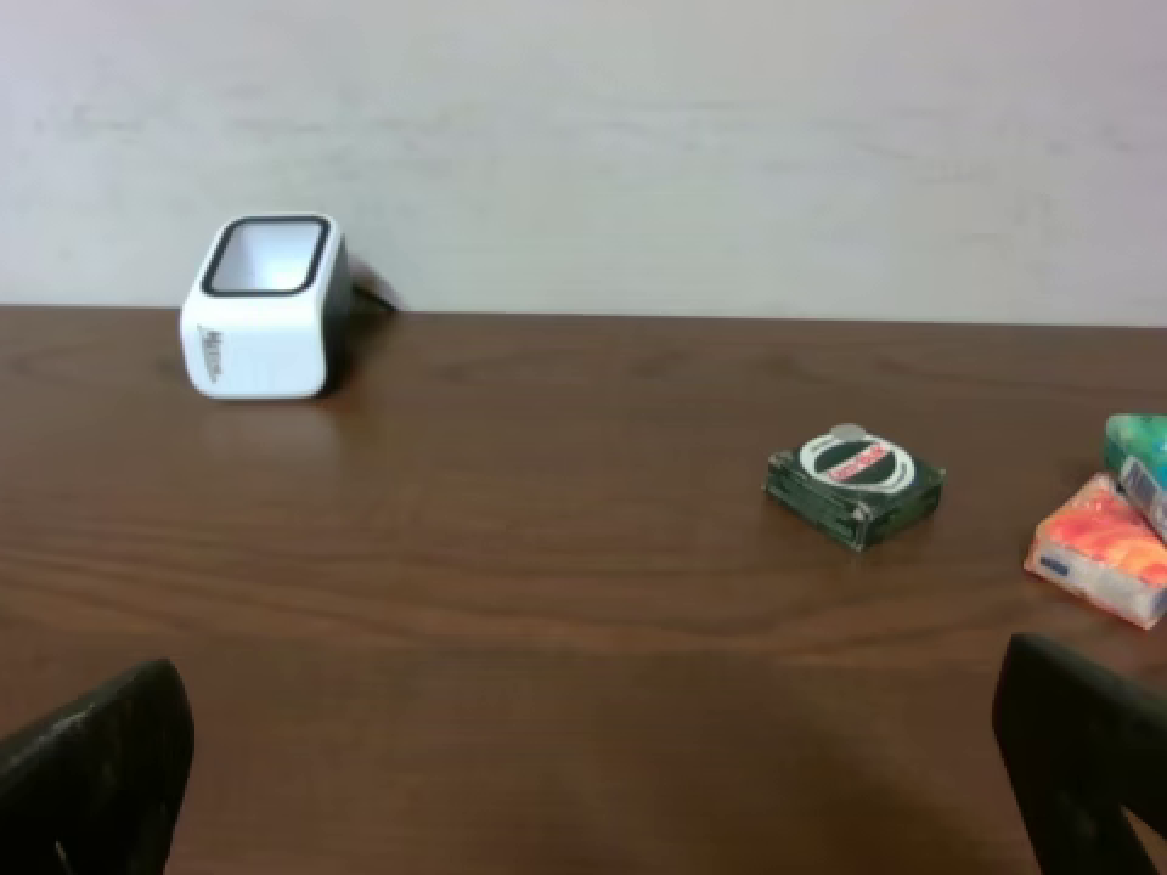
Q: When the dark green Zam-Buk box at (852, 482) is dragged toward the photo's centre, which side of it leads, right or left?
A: Left.
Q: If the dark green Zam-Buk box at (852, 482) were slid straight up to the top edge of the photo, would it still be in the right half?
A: Yes.
